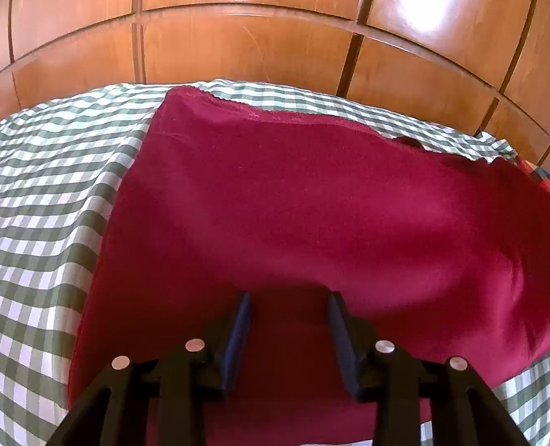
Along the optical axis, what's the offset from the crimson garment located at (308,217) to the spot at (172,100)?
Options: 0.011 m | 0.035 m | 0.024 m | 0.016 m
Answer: 0.035 m
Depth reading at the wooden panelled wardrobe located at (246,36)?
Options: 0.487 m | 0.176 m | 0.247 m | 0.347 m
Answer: 0.347 m
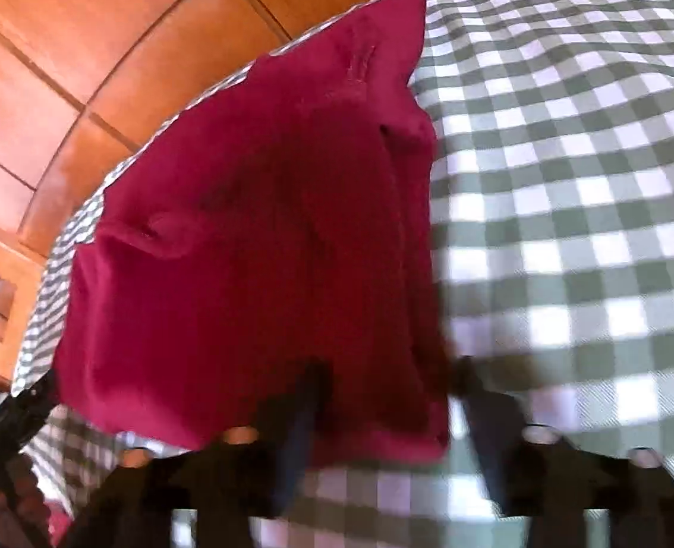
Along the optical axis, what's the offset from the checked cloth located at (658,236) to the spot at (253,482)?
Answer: -0.027 m
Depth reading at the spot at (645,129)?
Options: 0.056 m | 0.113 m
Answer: 0.113 m
